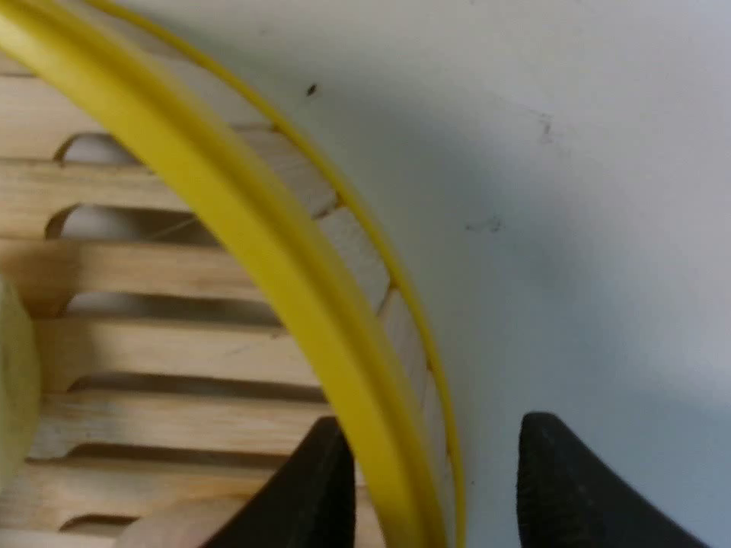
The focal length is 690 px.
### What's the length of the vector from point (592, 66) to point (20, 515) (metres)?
~0.148 m

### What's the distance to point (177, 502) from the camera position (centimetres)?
Close to 13.9 cm.

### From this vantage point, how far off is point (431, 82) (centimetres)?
Its depth is about 14.5 cm.

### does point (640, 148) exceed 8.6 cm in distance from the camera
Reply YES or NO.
YES

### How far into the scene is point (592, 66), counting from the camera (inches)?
I'd say 5.6 in.

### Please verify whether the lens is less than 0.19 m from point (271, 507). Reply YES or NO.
YES

